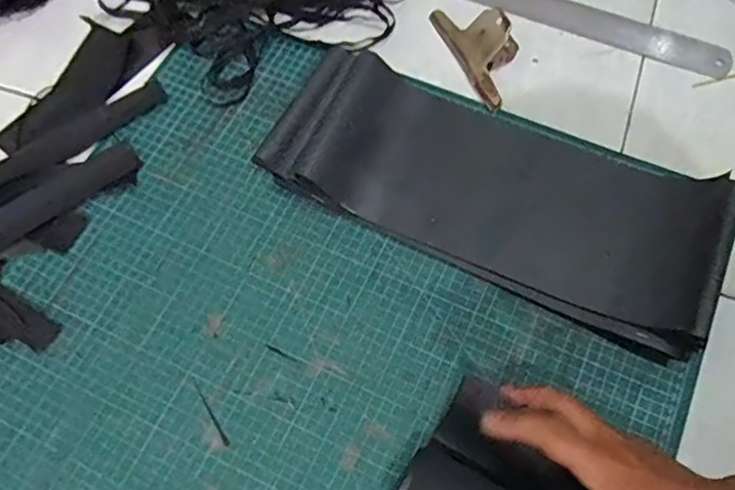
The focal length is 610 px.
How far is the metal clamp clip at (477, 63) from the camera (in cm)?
62.8
